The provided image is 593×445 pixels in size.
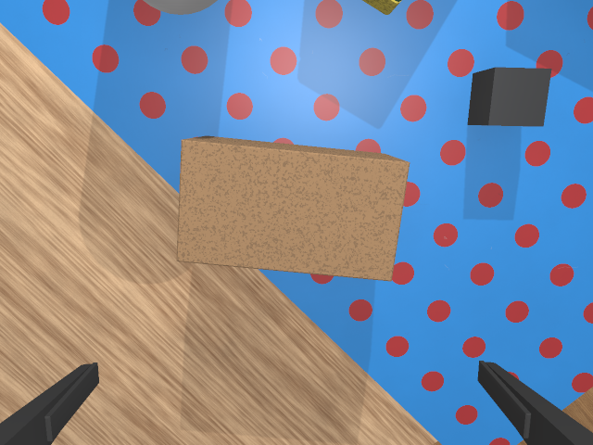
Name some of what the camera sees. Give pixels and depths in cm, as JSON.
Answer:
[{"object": "block", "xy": [509, 96], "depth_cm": 25.2}, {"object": "box", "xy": [289, 208], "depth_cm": 22.9}]

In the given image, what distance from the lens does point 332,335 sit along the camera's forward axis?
1.043 feet

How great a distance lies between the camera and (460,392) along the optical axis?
32.9 cm

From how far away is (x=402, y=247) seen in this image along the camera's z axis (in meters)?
0.304

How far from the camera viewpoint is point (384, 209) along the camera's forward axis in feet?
0.753

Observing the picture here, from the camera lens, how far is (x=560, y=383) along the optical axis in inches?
12.89

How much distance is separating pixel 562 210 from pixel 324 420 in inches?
8.86

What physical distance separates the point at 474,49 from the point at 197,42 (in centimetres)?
17.2

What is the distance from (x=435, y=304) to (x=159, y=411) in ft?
0.713

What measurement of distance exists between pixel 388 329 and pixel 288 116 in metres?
0.164

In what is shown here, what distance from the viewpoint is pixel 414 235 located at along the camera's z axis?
0.991 feet

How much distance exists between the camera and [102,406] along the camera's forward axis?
0.330 m

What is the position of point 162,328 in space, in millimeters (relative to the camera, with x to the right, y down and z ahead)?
(-96, 76, 316)

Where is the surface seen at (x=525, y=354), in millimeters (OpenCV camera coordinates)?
(166, 96, 322)

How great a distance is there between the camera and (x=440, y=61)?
0.910 ft
